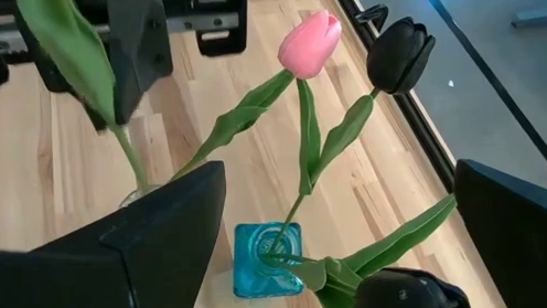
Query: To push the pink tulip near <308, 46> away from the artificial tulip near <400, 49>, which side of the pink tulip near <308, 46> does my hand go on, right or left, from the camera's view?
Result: right
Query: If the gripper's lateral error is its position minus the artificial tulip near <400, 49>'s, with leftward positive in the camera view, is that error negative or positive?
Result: positive
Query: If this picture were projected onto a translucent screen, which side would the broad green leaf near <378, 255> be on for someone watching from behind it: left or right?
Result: left
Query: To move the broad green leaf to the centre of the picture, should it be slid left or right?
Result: left
